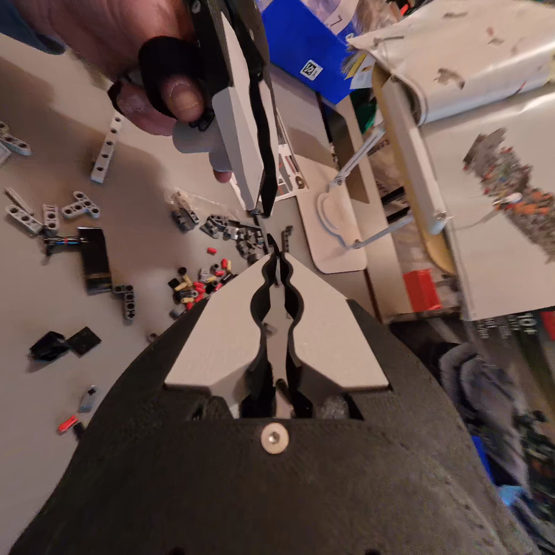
the black panel at (94,261) depth from viewpoint ... 0.194 metres
pixel (503,199) depth estimate ... 0.270 metres
distant one of pixel (244,72), pixel (177,273) ... Pixel (177,273)
pixel (40,384) range from camera ... 0.163 metres
